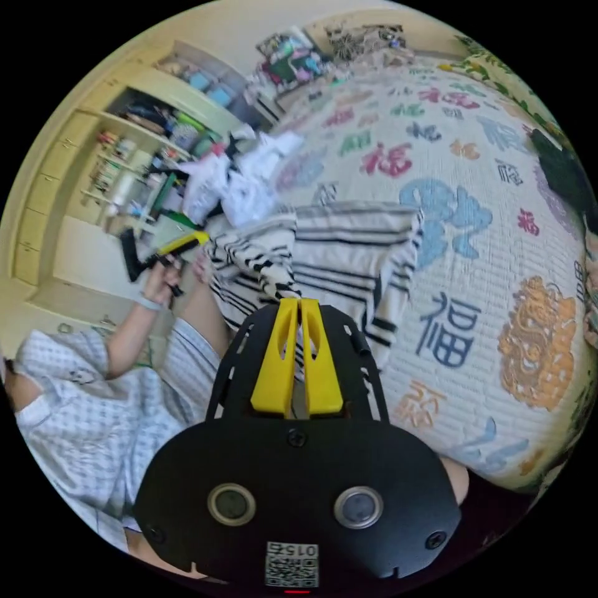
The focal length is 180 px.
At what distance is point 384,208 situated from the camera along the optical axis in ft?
0.752

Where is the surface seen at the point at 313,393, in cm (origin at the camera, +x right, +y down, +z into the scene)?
(0.5, 3.5, 6.3)

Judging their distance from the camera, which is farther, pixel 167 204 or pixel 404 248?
pixel 167 204

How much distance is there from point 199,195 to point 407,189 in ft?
2.132

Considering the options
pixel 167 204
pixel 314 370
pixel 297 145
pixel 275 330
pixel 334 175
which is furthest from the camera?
pixel 167 204

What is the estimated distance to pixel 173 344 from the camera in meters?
0.376

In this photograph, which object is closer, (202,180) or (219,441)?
(219,441)

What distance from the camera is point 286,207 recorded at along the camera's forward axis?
386 millimetres

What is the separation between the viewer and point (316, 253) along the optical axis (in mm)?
289

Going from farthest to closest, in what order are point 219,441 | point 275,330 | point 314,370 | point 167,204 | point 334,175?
1. point 167,204
2. point 334,175
3. point 275,330
4. point 314,370
5. point 219,441

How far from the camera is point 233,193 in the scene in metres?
0.434

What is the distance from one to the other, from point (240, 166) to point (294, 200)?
11.45 inches

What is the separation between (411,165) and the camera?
21.5 centimetres

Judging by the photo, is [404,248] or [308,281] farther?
[308,281]

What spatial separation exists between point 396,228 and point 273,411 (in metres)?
0.260

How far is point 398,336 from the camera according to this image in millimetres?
200

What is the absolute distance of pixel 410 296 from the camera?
0.658 feet

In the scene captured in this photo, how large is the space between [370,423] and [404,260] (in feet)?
0.712

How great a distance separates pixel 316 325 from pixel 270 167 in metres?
0.594

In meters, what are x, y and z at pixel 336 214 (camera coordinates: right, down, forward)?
(0.062, -0.154, 0.277)

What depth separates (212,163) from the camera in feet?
1.495

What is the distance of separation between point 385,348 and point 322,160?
1.463ft

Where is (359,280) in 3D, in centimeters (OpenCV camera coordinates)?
(8.1, -3.3, 23.5)
